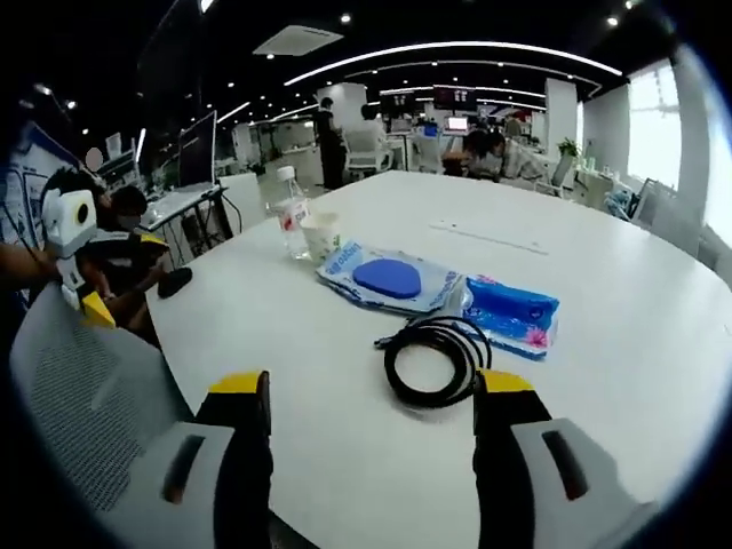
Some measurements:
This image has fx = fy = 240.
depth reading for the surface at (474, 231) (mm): 516
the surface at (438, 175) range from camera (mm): 1062
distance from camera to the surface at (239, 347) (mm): 279
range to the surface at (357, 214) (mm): 654
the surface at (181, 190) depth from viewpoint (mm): 707
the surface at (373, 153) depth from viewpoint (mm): 2730
